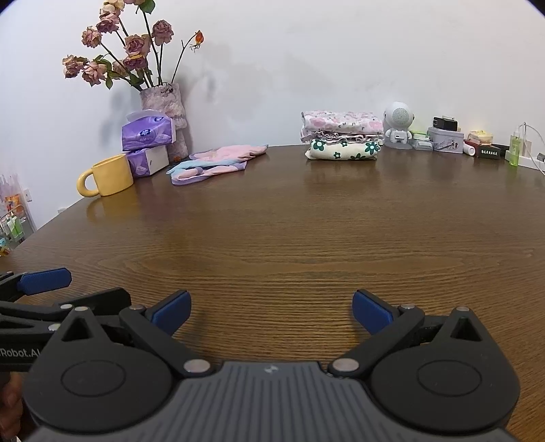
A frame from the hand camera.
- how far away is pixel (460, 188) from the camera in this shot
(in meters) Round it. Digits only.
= 0.34
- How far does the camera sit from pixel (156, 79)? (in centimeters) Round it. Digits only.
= 62
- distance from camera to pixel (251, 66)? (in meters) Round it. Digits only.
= 0.63
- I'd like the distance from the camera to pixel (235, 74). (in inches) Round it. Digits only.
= 25
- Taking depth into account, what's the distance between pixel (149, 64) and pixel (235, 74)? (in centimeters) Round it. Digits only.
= 28
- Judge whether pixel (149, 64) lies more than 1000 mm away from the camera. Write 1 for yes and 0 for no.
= 0
